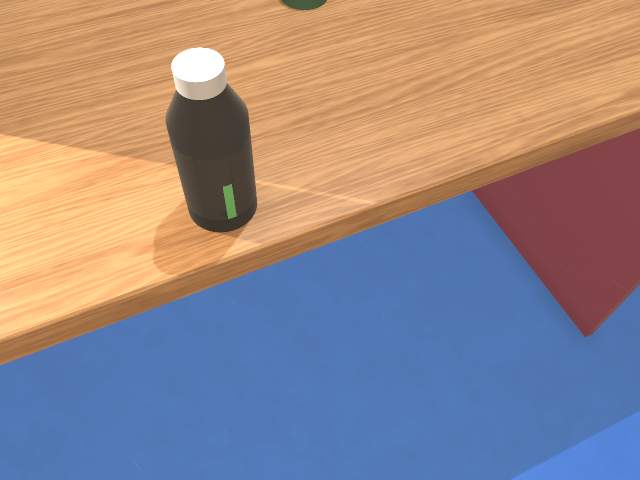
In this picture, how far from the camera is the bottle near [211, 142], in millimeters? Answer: Looks like 351 millimeters.
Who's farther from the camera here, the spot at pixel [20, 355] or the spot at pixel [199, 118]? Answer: The spot at pixel [20, 355] is the more distant one.
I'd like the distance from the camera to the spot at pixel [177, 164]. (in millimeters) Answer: About 383 millimeters.
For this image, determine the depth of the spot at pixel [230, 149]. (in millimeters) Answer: I'd estimate 362 millimeters.
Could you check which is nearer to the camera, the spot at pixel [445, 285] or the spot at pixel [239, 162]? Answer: It's the spot at pixel [239, 162].
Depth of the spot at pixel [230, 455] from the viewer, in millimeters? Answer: Around 1000 millimeters.
